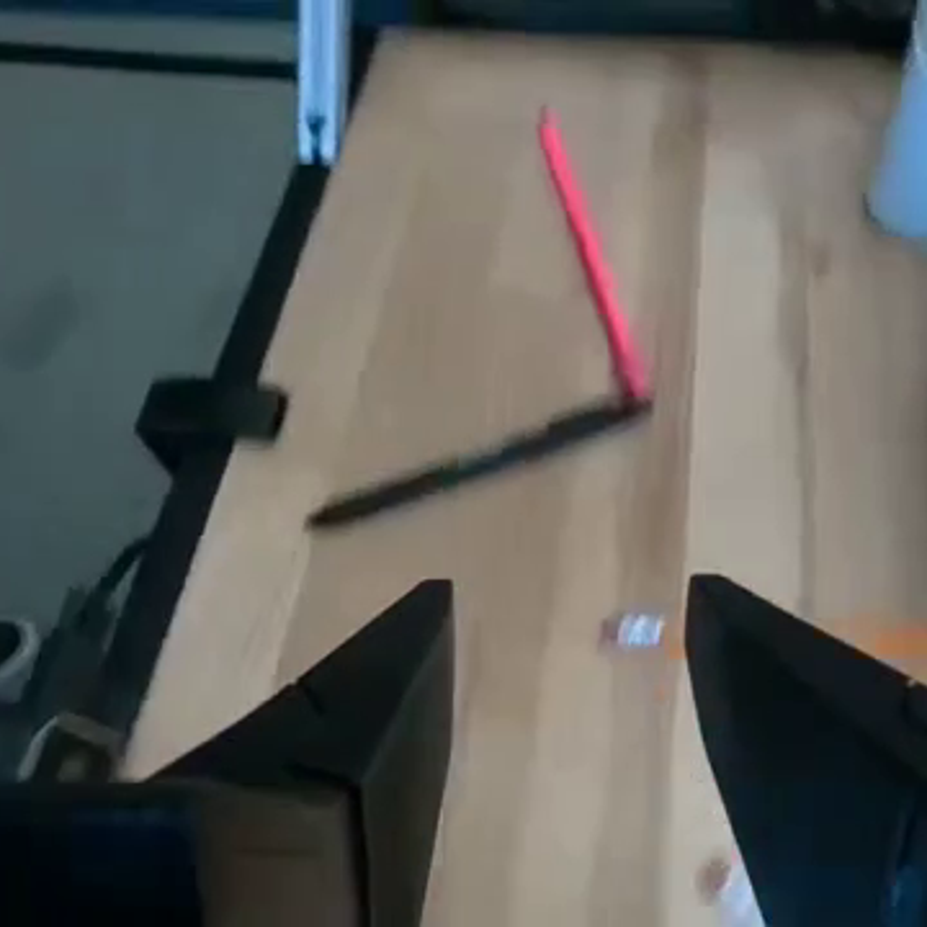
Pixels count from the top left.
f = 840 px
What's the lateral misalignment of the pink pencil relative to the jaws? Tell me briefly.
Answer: Close to 4.6 cm to the right.
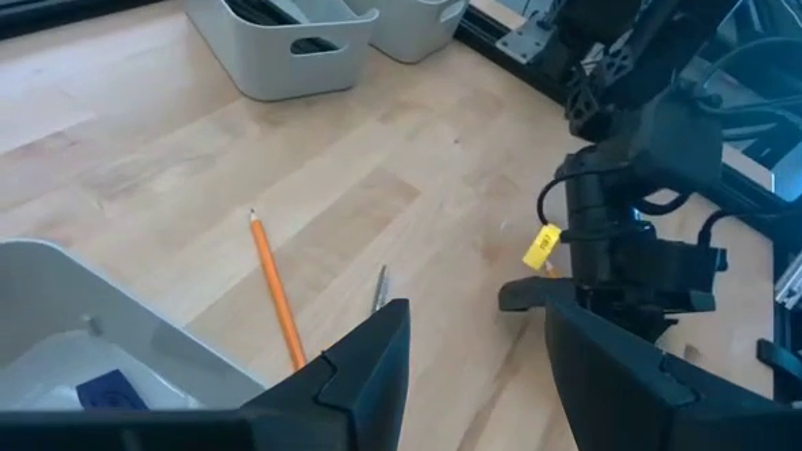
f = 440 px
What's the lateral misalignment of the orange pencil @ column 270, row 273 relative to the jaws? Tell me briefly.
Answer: Close to 13.1 cm to the left.
